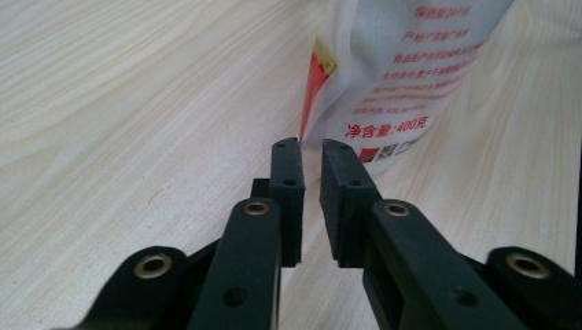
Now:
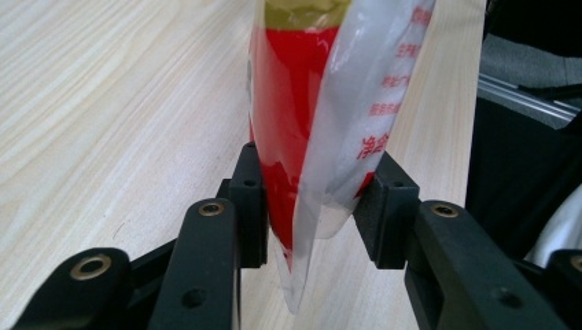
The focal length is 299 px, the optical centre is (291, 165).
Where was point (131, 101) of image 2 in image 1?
[190, 66]
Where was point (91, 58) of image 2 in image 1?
[157, 23]
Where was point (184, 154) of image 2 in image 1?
[239, 127]
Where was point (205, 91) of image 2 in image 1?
[269, 67]
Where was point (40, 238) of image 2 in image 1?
[71, 190]
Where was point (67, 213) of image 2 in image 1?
[105, 168]
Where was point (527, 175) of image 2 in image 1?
out of view
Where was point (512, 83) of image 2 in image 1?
hidden
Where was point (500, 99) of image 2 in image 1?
hidden
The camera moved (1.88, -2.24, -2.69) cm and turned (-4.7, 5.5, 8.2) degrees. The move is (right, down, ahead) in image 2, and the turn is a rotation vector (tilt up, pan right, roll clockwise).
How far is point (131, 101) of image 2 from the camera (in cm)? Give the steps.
Match in image 1: (190, 66)
Lens distortion: small
Corrected for the turn = (190, 66) rotated by (4.7, -5.5, -8.2) degrees = (137, 52)
Shift in y = 52 - 101 = -49 px
Pixels from centre = 52 - 165 = -113 px
Depth = (focal length * move down - pixels from centre * move ahead) / shift = (299 * (-2.24) - (-113) * (-2.69)) / (-49) = (-669.76 - 303.97) / (-49) = -973.73 / (-49) = 19.9 cm
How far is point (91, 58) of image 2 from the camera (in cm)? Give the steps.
Match in image 1: (157, 23)
Lens distortion: small
Corrected for the turn = (157, 23) rotated by (4.7, -5.5, -8.2) degrees = (91, 8)
Shift in y = 8 - 58 = -50 px
Pixels from centre = 8 - 165 = -157 px
Depth = (focal length * move down - pixels from centre * move ahead) / shift = (299 * (-2.24) - (-157) * (-2.69)) / (-50) = (-669.76 - 422.33) / (-50) = -1092.09 / (-50) = 21.8 cm
